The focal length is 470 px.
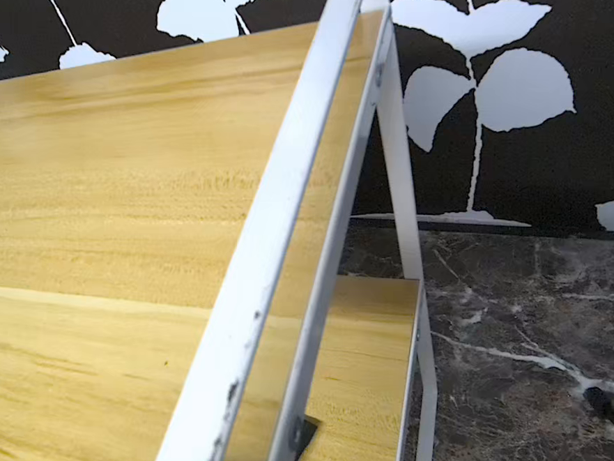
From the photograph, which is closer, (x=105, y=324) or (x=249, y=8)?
(x=105, y=324)

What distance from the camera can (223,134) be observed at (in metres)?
0.171

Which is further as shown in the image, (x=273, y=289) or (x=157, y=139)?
(x=157, y=139)

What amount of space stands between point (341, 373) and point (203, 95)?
0.178 meters

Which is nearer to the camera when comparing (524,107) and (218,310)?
(218,310)

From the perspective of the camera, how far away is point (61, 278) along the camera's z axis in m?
0.145

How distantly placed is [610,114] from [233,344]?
0.447 meters

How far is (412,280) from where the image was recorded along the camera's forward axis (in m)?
0.323

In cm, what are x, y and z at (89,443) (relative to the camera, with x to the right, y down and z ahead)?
(-5.4, 5.0, 10.7)

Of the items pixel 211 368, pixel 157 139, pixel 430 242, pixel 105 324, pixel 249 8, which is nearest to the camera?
pixel 211 368

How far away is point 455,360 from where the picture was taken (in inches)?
17.88

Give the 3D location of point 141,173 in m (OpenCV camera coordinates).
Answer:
(-0.063, -0.020, 0.170)

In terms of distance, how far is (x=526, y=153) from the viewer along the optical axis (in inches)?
19.18

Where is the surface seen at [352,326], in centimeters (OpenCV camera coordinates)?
(2.7, 5.9, 31.0)

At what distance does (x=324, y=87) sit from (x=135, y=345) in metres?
0.084

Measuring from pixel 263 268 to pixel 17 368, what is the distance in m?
0.088

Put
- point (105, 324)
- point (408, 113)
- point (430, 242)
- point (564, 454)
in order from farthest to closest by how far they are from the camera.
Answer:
point (430, 242) → point (408, 113) → point (564, 454) → point (105, 324)

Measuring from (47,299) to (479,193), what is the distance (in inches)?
18.68

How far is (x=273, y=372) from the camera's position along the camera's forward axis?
0.108 metres

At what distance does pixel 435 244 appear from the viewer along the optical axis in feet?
1.765

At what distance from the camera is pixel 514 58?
0.424 metres

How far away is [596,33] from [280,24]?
0.245 meters

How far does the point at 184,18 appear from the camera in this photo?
0.466 metres
